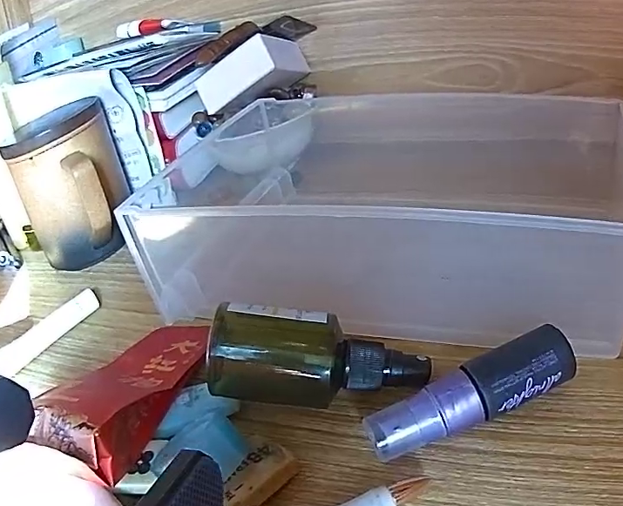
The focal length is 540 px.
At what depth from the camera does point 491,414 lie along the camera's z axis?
19.3 cm

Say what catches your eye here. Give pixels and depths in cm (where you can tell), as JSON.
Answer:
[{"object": "green glass bottle", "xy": [286, 356]}, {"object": "purple spray bottle", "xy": [473, 391], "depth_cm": 19.4}, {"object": "empty clear bin", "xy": [390, 217]}]

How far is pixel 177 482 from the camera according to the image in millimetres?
95

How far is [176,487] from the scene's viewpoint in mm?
94

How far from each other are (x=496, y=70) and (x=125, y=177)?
0.319 metres

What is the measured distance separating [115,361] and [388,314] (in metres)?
0.151

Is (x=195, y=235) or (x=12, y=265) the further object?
(x=12, y=265)

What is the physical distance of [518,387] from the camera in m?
0.193

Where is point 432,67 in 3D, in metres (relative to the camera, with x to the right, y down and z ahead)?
(0.096, -0.159, 0.432)

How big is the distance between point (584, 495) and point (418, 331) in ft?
0.366

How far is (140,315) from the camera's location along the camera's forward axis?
33.5 cm

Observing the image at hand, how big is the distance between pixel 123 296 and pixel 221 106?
175mm

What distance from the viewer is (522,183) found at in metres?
0.341

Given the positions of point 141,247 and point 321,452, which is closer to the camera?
point 321,452

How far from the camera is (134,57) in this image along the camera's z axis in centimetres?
39.7

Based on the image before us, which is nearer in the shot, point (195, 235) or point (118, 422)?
point (118, 422)

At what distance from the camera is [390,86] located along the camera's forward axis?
1.494 feet

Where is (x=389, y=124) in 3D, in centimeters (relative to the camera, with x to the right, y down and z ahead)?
(5.1, -8.9, 36.2)
